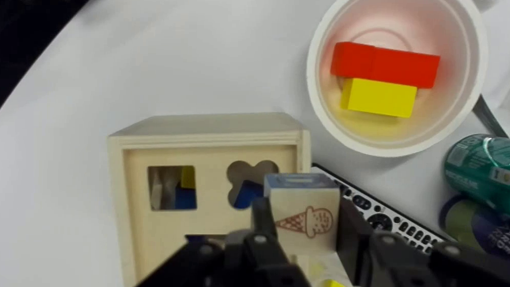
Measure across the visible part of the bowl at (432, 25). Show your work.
Actual size ~ 16.1 cm
Edge pixels: (307, 77), (484, 77)
Apparent size = 484 - 307 = 177 px
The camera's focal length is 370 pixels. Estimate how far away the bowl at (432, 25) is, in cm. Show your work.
Depth = focal length * actual size / apparent size = 370 * 16.1 / 177 = 33.7 cm
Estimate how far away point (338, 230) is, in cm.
15.9
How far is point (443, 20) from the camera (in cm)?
34.1
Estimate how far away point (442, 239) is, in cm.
42.2
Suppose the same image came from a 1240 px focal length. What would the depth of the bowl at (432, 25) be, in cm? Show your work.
Depth = focal length * actual size / apparent size = 1240 * 16.1 / 177 = 112.8 cm
